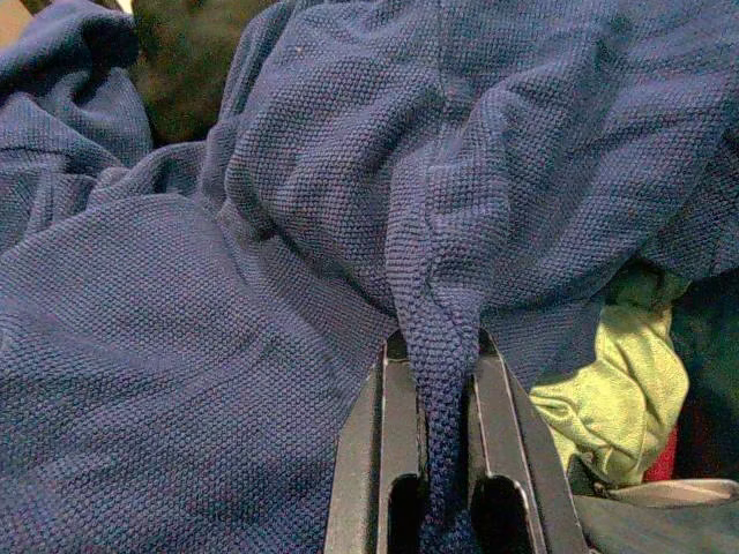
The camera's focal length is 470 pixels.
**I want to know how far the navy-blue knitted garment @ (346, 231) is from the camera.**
~0.104 metres

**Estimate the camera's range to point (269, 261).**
~0.126 metres

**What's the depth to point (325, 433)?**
~0.097 metres

